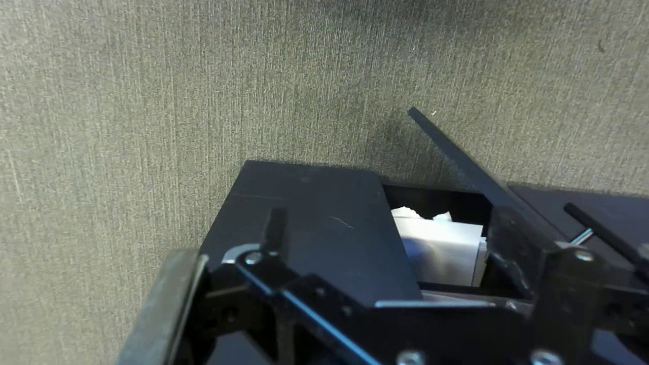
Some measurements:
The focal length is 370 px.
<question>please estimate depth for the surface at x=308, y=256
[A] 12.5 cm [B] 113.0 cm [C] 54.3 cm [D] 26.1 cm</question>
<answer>C</answer>
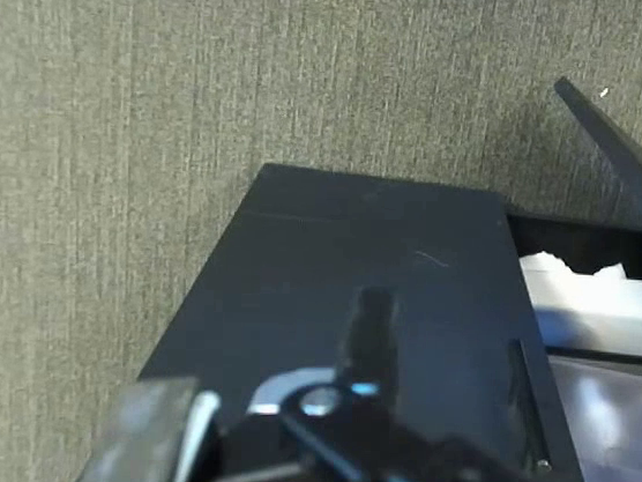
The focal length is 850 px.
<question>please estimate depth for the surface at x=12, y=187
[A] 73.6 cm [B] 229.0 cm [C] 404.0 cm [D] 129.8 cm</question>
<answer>D</answer>
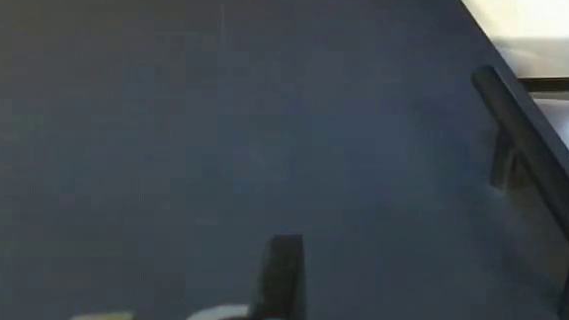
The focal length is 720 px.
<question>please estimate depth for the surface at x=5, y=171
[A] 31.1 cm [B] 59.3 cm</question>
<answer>A</answer>
